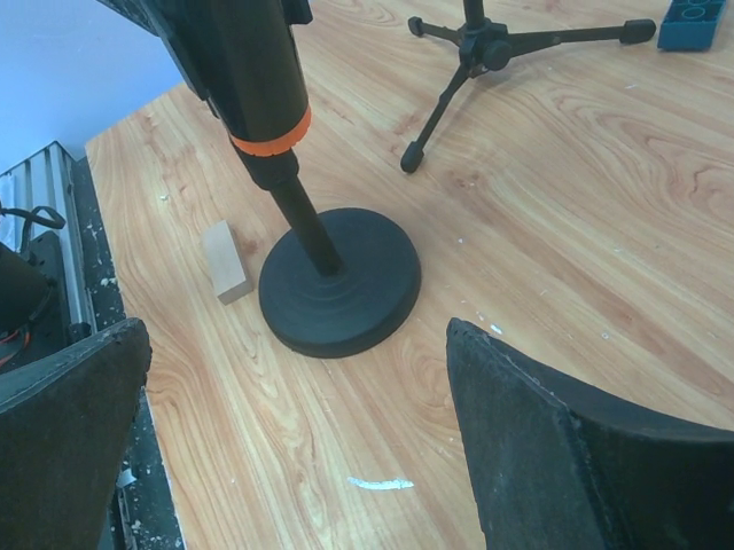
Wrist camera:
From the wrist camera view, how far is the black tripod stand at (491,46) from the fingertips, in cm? 32.8 centimetres.
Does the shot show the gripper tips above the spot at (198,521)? Yes.
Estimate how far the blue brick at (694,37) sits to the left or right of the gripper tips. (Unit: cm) Probably 27.0 centimetres right.
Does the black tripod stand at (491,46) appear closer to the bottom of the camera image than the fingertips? No.
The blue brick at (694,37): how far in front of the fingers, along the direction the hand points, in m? Around 0.262 metres to go.
